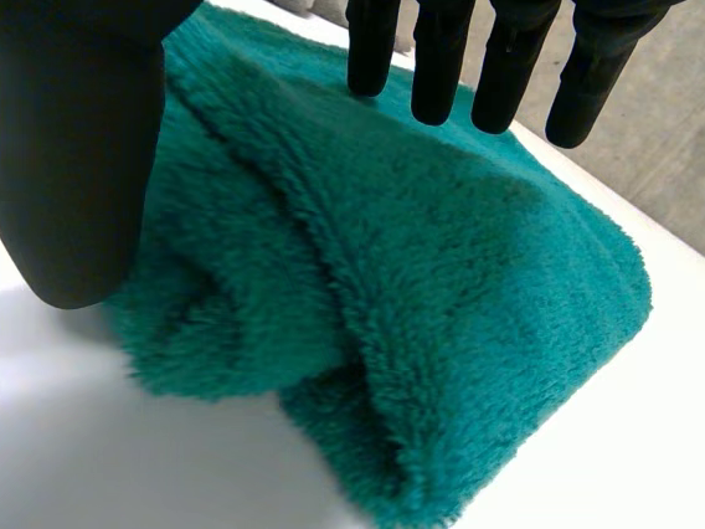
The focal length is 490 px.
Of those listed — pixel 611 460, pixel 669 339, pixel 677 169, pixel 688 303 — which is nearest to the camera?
pixel 611 460

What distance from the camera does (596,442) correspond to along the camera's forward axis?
0.537ft

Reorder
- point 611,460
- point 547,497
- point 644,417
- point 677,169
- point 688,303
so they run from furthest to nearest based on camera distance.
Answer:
point 677,169
point 688,303
point 644,417
point 611,460
point 547,497

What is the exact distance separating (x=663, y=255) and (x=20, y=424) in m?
0.528

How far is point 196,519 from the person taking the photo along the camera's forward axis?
0.095 metres

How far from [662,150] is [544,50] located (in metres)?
0.233

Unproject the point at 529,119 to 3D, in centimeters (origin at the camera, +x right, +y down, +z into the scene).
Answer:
(27.8, -22.7, 76.6)

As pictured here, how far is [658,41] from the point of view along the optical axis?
2.105 ft

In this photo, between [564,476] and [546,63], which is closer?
[564,476]

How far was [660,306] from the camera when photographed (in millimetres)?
319

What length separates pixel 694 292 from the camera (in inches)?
15.91

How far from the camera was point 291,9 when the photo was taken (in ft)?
1.681

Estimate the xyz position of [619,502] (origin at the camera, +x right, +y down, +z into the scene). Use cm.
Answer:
(8.1, 7.2, 14.6)

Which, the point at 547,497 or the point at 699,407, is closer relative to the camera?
the point at 547,497

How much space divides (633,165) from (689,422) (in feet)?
1.853

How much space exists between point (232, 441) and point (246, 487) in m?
0.010

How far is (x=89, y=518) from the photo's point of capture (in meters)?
0.088

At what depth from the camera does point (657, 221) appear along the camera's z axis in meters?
0.659

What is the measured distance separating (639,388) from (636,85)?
603 mm

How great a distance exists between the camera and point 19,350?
10.3cm

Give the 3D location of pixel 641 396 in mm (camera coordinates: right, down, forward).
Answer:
(122, 56, 205)

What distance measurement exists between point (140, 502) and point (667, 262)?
1.577ft
